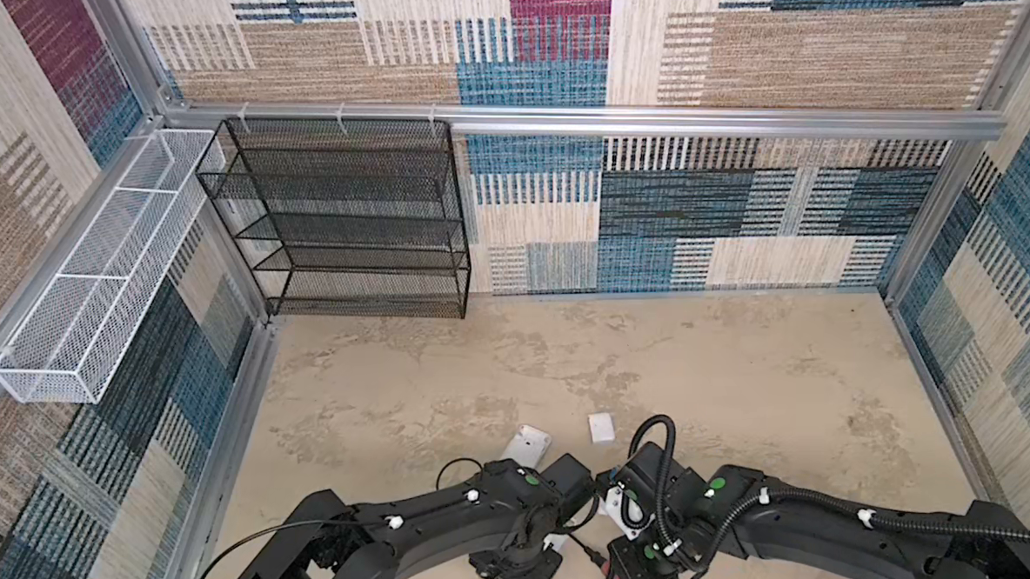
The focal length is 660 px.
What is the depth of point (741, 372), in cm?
112.5
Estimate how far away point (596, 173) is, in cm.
108.3
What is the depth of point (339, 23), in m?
0.872
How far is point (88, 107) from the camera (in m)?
0.822
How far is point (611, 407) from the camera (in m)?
1.081
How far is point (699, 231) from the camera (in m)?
1.181
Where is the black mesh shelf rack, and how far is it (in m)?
(334, 219), 1.125 m
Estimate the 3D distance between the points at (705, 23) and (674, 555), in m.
0.692
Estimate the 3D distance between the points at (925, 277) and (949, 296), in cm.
8.0
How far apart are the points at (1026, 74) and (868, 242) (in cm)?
34.8
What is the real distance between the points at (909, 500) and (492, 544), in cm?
68.0
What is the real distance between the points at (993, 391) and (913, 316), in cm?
25.5
